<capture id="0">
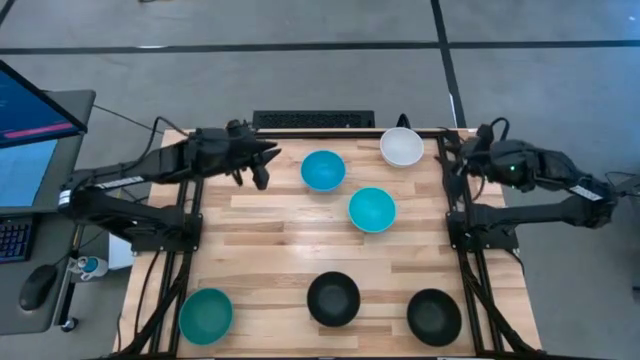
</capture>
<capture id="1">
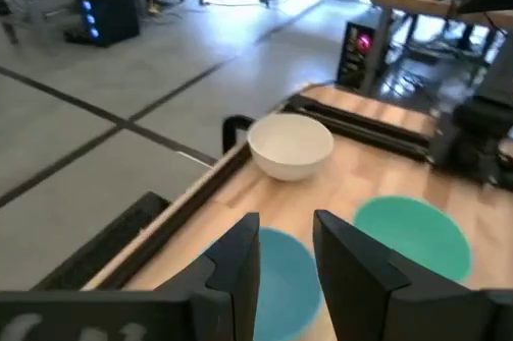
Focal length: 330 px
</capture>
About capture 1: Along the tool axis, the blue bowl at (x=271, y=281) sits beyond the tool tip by 0.253 meters.
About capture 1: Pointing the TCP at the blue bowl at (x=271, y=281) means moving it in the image down.
